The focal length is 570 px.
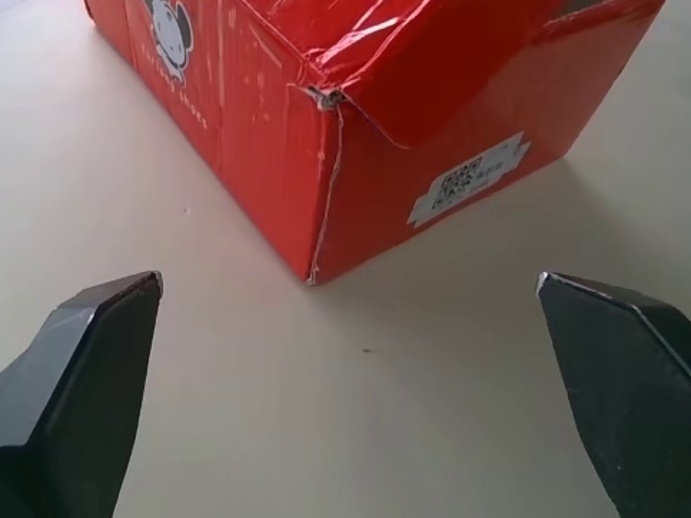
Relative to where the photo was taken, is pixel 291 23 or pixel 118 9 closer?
pixel 291 23

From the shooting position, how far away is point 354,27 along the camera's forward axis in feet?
0.370

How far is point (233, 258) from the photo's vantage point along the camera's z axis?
169 millimetres

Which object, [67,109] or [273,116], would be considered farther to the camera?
[67,109]

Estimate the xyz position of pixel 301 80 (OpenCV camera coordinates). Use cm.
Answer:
(-0.9, -3.7, 11.8)

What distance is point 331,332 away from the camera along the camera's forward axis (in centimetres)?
15.8

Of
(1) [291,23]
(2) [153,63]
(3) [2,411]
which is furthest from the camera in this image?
(2) [153,63]

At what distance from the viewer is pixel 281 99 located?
129 millimetres

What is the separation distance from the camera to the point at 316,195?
0.134 m

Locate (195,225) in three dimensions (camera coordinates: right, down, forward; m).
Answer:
(-0.047, -0.011, 0.174)

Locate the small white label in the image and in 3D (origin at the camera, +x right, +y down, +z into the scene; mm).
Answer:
(465, 176), at (36, -25, 174)

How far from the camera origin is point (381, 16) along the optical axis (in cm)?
11.1

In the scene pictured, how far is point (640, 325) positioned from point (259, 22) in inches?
3.75

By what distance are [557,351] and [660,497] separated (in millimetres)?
31

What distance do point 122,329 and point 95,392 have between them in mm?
13

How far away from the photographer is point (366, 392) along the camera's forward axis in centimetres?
14.7

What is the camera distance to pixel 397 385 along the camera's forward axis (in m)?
0.150

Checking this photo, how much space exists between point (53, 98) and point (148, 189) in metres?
0.061
